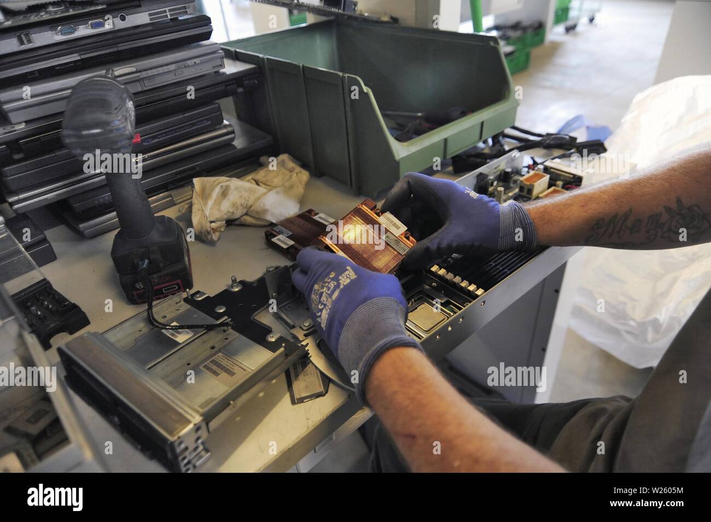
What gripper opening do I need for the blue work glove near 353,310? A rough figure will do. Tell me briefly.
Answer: About 9cm.
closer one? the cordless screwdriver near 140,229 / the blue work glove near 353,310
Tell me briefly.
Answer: I'd say the blue work glove.
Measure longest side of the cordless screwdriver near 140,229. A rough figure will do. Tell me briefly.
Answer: Looks like 26cm.
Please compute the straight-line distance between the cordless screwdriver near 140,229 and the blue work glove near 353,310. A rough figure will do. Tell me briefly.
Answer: Looks like 28cm.
